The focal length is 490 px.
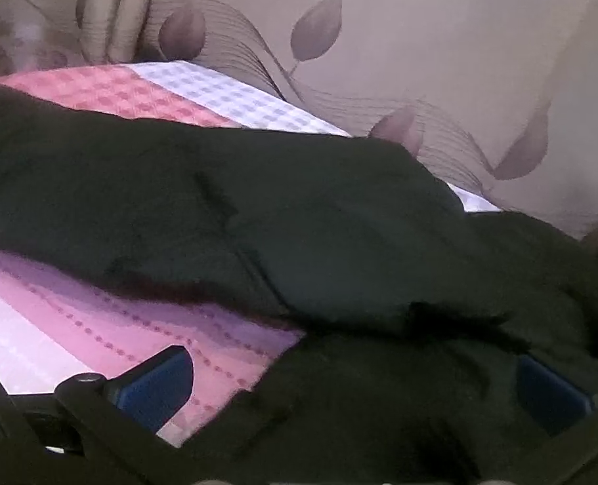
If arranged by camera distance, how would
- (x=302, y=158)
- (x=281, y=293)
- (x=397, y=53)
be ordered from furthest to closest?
(x=397, y=53) → (x=302, y=158) → (x=281, y=293)

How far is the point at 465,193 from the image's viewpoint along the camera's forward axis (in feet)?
1.546

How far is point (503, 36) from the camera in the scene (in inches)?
16.17

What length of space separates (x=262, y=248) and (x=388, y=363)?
7.0 centimetres

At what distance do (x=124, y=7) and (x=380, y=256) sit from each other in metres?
0.457

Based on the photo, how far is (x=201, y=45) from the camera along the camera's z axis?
53.4 centimetres

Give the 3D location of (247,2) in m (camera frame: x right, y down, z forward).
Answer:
(-0.064, -0.268, 0.499)

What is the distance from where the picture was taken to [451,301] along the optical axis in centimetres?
20.2

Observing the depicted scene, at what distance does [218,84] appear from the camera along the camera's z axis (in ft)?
1.622

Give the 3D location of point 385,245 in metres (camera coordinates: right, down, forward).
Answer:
(0.039, 0.001, 0.219)

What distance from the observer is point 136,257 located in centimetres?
19.2

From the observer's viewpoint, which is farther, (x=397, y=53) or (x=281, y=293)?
(x=397, y=53)

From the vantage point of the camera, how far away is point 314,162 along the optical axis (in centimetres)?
27.2

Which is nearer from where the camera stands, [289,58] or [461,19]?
[461,19]

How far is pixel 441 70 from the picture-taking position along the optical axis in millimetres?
456

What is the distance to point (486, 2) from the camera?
409 millimetres

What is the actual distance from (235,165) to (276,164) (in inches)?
0.88

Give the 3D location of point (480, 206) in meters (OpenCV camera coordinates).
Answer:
(0.175, -0.035, 0.447)

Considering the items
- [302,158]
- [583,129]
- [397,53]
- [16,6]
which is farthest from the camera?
[16,6]

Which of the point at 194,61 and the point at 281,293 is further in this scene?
the point at 194,61

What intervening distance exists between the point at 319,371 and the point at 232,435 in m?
0.047

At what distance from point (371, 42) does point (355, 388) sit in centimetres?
41.4

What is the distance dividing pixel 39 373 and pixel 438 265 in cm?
17.4
